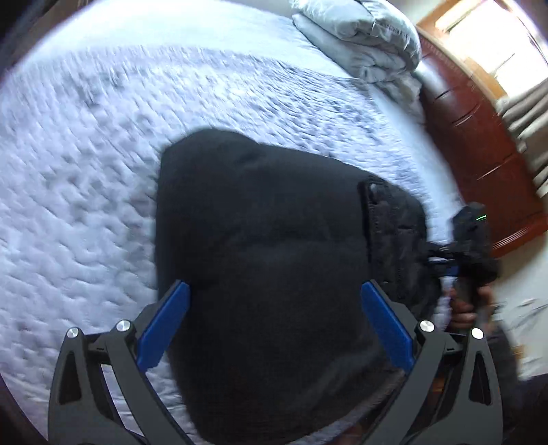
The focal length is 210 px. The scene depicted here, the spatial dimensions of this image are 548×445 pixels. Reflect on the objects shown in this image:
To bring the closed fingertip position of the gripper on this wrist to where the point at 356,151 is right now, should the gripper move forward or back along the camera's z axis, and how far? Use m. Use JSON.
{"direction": "forward", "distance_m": 0.287}

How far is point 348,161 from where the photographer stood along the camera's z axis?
38.3 centimetres

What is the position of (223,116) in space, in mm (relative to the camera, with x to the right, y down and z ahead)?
(-84, -174, 297)

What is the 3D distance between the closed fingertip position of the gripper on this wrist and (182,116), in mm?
273

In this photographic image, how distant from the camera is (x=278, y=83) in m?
0.430

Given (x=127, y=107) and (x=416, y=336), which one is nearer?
(x=416, y=336)

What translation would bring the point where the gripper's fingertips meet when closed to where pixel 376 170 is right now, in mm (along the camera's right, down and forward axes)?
(226, -158, 291)

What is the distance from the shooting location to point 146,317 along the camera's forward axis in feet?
0.239

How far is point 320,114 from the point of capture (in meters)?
0.434

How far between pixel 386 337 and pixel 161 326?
0.344 feet

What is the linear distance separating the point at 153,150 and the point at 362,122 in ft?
1.803

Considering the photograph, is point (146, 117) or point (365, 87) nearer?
point (146, 117)

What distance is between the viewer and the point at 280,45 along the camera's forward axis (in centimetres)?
58.4

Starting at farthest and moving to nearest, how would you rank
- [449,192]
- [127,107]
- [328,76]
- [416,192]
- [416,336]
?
[449,192], [328,76], [416,192], [127,107], [416,336]

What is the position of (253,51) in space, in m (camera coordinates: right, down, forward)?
(-0.066, -0.531, 0.477)

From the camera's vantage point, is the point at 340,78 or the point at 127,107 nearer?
the point at 127,107

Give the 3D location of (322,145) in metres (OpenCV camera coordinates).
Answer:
(0.087, -0.149, 0.368)

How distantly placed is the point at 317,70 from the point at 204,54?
16.10 inches

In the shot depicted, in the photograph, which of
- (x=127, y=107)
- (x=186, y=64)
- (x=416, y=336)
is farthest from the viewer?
(x=186, y=64)

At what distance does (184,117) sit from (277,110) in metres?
0.187

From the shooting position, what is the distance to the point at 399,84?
834mm

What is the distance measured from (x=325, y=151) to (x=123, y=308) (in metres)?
0.381

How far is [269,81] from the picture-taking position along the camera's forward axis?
16.36 inches

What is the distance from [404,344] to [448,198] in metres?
0.940

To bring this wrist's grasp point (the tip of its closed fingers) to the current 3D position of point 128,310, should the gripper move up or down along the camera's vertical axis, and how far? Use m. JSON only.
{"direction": "down", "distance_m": 0.039}

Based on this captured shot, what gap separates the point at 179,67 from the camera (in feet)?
1.033

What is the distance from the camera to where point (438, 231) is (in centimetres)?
46.8
